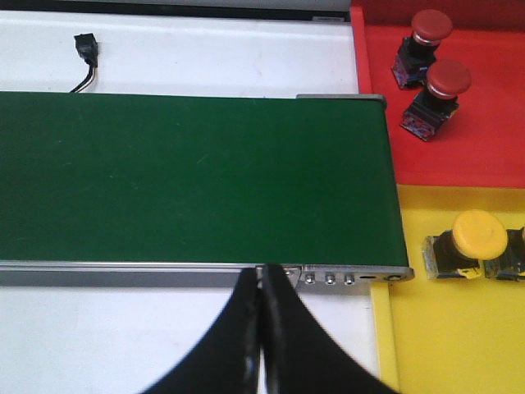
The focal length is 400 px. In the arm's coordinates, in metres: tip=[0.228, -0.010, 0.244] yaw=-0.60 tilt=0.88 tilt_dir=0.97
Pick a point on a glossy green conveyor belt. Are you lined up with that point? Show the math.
Glossy green conveyor belt: pixel (111, 176)
Going straight down, the gripper lands at: (270, 374)
Error right in the image ≈ -0.119 m
Error up in the image ≈ 0.135 m
Image right, in the arm's axes = (cos(yaw), sin(yaw)) = (cos(-0.60), sin(-0.60)) = (0.825, -0.565)
Image up, in the arm's axes = (-sin(yaw), cos(yaw)) = (0.565, 0.825)
Move = error right * image right + error up * image up = -0.119 * (0.825, -0.565) + 0.135 * (0.565, 0.825) = (-0.022, 0.179) m
New position = tip + move = (0.228, -0.010) + (-0.022, 0.179) = (0.206, 0.169) m
Distance to move = sqrt((-0.022)^2 + 0.179^2) = 0.180 m
Lined up (within 0.02 m)? 0.180 >= 0.02, so no
